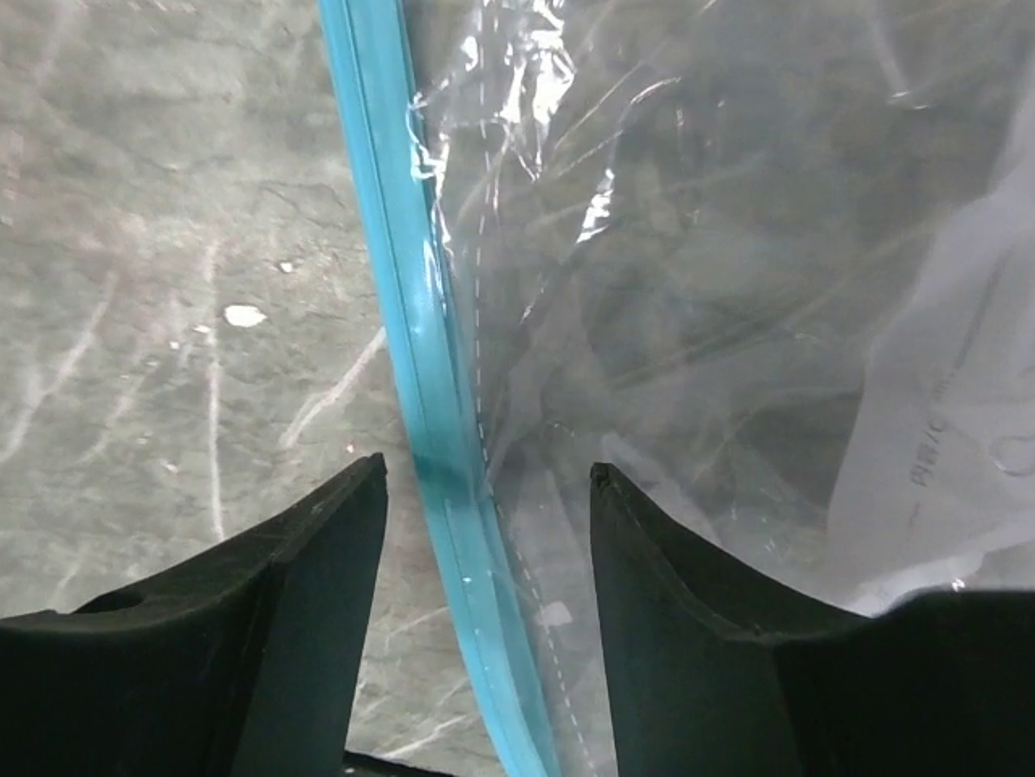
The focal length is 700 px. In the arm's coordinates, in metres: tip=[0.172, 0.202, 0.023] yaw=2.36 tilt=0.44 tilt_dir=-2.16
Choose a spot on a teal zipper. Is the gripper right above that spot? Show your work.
Teal zipper: at (456, 501)
Going straight down, the gripper lands at: (490, 445)
Offset right in the picture ≈ -0.008 m
Offset up in the picture ≈ -0.015 m
Picture right, in the arm's axes = (cos(yaw), sin(yaw)) = (cos(2.36), sin(2.36)) = (-0.710, 0.704)
Picture up, in the arm's axes = (-sin(yaw), cos(yaw)) = (-0.704, -0.710)
Move = offset right × picture right + offset up × picture up = -0.008 × (-0.710, 0.704) + (-0.015) × (-0.704, -0.710) = (0.016, 0.005) m
Goal = tip + move = (0.172, 0.202) + (0.016, 0.005) = (0.188, 0.207) m
Distance to move = √(0.016² + 0.005²) = 0.017 m
Lined up (within 0.02 m)? 0.017 < 0.02, so yes
